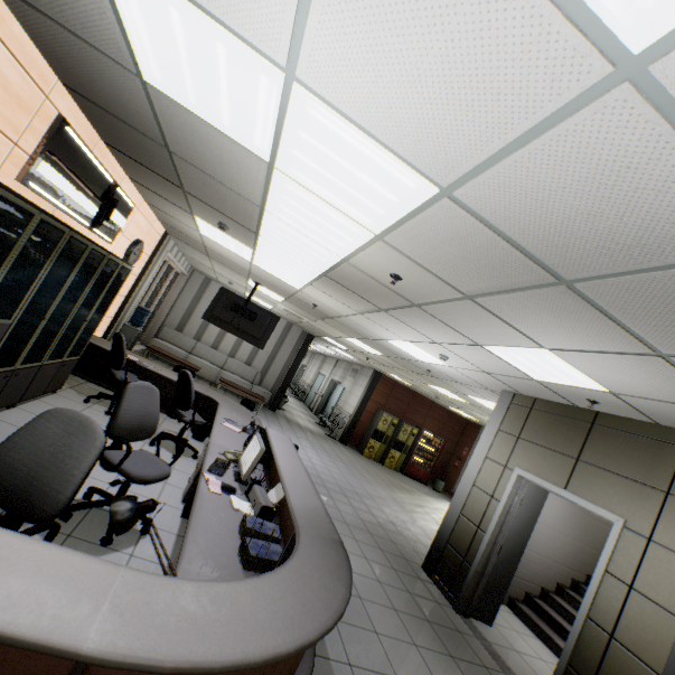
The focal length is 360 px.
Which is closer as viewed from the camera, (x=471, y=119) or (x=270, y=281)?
(x=471, y=119)

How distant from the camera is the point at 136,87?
105 inches

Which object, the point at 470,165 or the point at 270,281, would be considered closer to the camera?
the point at 470,165

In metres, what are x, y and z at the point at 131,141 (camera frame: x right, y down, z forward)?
(-2.12, -2.02, 3.76)

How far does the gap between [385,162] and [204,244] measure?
609cm

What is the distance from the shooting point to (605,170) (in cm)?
142

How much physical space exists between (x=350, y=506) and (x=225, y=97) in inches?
274

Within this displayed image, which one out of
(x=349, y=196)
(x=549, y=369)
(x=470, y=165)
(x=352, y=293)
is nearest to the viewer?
(x=470, y=165)

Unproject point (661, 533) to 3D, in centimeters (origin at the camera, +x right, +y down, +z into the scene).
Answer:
(318, 192, 344)

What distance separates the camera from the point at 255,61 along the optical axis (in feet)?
5.96

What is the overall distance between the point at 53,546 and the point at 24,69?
3.63 metres

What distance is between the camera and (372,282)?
421cm

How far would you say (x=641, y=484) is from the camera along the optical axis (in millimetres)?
3778

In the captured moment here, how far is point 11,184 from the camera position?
11.0 feet

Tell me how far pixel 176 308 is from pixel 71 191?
916 centimetres

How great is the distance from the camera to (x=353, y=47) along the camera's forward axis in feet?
4.84

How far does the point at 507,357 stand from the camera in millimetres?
4358

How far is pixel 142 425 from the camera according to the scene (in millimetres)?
3488

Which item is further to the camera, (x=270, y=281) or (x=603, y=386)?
(x=270, y=281)

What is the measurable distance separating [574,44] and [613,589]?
4704 mm

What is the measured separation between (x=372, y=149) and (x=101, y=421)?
17.6 feet

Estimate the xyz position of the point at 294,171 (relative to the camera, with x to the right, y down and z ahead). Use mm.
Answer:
(-310, -1216, 2664)

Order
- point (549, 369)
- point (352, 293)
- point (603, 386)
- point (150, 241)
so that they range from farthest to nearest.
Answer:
point (150, 241) → point (352, 293) → point (549, 369) → point (603, 386)
